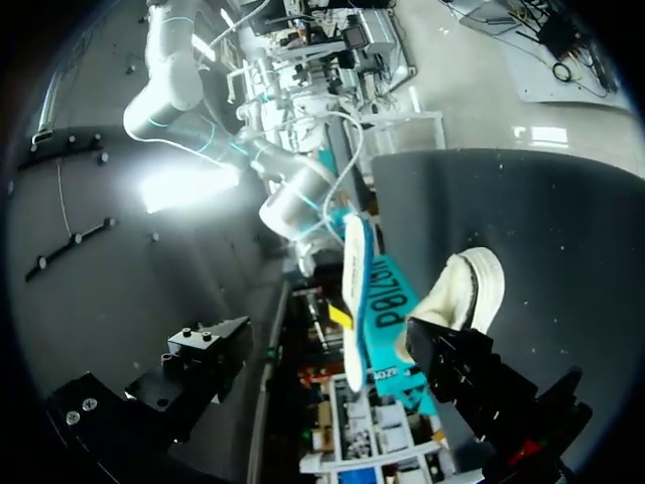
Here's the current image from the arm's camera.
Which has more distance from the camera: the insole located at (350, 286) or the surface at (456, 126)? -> The surface at (456, 126), I'd say.
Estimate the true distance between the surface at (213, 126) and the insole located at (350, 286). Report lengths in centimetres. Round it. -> They're about 55 cm apart.
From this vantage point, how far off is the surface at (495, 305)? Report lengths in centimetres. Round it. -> Roughly 19 cm.
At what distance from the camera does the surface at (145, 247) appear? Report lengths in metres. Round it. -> That's 1.89 m.
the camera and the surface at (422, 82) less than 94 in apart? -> Yes
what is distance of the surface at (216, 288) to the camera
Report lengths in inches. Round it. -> 128 in, roughly.
